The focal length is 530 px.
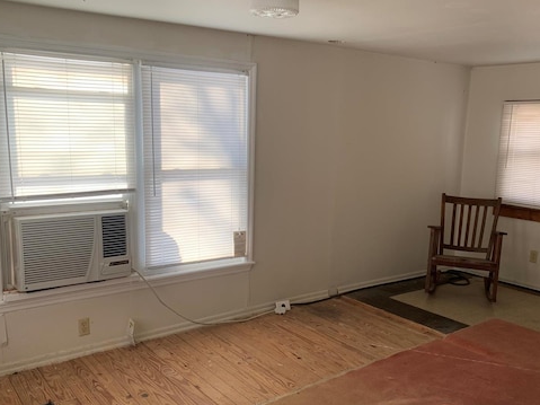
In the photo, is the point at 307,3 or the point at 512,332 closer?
the point at 307,3

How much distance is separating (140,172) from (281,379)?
153 cm

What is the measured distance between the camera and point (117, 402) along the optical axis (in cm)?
278

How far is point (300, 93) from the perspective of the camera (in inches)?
160

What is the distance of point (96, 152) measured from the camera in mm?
3217

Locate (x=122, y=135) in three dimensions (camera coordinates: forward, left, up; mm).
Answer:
(3303, 893, 401)

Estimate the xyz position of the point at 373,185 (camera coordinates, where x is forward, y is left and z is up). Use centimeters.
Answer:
(470, -92, 15)

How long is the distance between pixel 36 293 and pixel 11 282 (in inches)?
5.7

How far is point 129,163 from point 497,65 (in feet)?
11.8

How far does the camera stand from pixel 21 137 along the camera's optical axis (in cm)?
297

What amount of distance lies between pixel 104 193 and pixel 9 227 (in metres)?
0.55

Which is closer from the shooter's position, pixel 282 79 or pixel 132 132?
pixel 132 132

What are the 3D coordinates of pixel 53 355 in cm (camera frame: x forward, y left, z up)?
(321, 129, -91)

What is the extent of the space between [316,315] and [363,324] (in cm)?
38

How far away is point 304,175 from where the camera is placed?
418cm

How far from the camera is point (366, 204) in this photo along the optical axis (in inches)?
184

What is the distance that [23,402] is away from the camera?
9.07 ft

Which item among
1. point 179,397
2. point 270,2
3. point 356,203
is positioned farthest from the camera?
point 356,203

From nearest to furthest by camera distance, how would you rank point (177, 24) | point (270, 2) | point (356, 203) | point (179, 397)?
point (270, 2)
point (179, 397)
point (177, 24)
point (356, 203)

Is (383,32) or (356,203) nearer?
(383,32)

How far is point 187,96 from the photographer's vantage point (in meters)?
3.54

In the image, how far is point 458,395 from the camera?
287cm

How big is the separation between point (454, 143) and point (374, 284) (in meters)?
1.65
